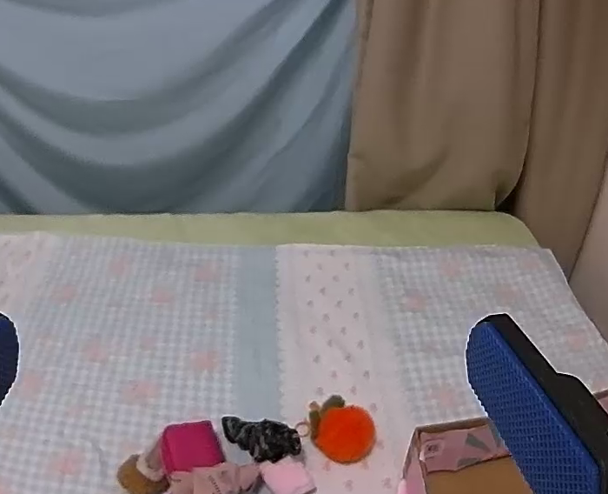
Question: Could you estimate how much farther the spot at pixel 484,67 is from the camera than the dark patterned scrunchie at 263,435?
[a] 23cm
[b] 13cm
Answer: [a]

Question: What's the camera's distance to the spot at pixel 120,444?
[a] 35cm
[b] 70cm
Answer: [b]

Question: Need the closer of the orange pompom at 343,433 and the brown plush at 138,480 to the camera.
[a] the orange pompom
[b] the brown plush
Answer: [b]

